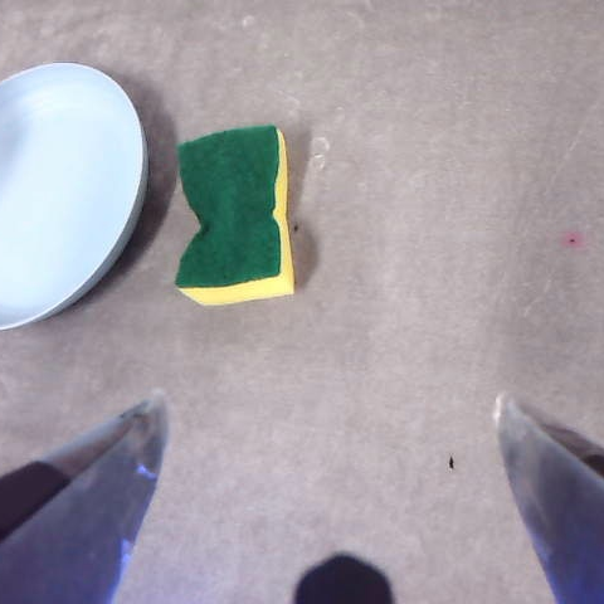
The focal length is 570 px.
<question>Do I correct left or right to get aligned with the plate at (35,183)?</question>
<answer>left</answer>
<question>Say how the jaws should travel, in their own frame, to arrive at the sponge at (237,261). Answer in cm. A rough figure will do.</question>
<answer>5 to the left / 2 down / 19 forward</answer>
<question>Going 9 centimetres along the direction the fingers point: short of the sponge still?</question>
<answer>Yep.</answer>
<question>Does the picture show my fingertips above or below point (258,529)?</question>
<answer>Above.</answer>
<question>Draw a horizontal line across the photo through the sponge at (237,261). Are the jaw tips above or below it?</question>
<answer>Below.</answer>
